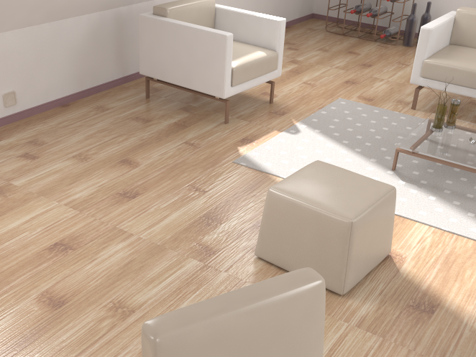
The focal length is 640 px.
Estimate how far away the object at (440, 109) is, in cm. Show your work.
Endpoints: (445, 79), (436, 131)
Real size: about 33.5 cm
Apparent size = sqrt((445 - 436)^2 + (131 - 79)^2) = 53 px
Distance from the camera = focal length * real size / apparent size = 640 * 33.5 / 53 = 404.5 cm
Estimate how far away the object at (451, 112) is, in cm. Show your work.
Endpoints: (456, 98), (449, 129)
Real size: about 20.2 cm
Apparent size = sqrt((456 - 449)^2 + (129 - 98)^2) = 32 px
Distance from the camera = focal length * real size / apparent size = 640 * 20.2 / 32 = 404.0 cm
